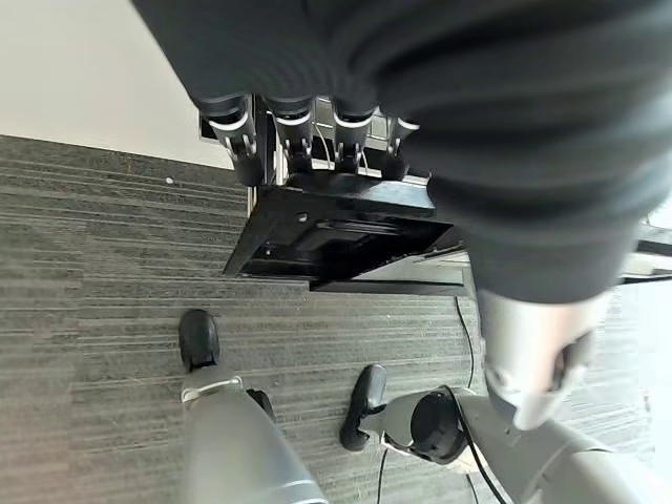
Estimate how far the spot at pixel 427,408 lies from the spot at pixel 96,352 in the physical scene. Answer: 580 millimetres
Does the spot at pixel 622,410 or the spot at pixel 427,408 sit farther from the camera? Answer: the spot at pixel 622,410
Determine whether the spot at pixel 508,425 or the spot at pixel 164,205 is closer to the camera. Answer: the spot at pixel 508,425
